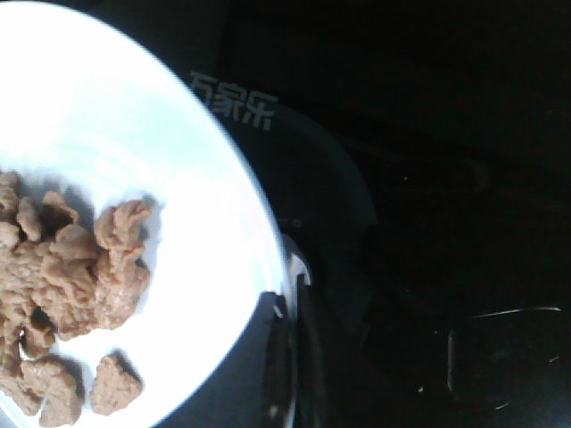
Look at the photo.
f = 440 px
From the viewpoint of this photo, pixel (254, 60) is 18.6cm away.
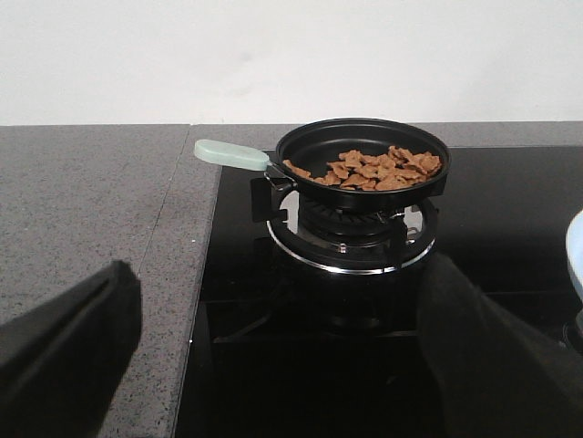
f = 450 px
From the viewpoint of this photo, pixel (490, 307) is 8.3cm away.
